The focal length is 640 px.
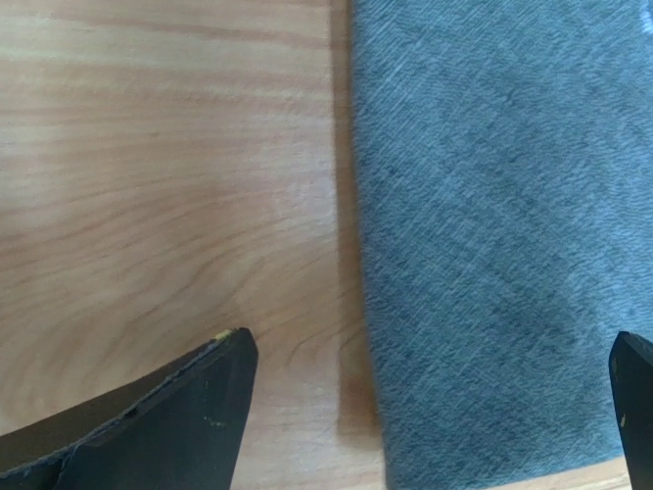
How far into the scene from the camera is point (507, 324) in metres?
0.16

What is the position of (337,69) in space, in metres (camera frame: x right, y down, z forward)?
(0.003, -0.042, 0.156)

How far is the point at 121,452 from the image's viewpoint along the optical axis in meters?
0.09

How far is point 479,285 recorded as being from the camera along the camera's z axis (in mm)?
160

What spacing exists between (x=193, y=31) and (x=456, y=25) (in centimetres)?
6.2

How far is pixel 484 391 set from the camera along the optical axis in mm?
161

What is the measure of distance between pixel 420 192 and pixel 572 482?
12.5cm

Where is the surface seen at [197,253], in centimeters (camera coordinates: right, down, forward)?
(-2.8, 0.2, 15.1)

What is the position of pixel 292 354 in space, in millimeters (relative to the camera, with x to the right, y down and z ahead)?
(-8, 28, 163)

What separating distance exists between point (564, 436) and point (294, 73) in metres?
0.12

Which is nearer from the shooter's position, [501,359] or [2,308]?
[2,308]

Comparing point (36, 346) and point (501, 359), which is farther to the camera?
point (501, 359)

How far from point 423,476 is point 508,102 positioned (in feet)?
0.32

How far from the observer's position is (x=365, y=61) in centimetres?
15.2

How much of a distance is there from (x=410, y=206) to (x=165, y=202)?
0.06 m

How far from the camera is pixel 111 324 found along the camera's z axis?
0.481ft

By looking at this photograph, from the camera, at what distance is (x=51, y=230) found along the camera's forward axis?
0.462 feet

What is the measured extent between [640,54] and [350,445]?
0.461 feet

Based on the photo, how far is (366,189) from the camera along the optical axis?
155mm

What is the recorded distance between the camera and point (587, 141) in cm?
16.9
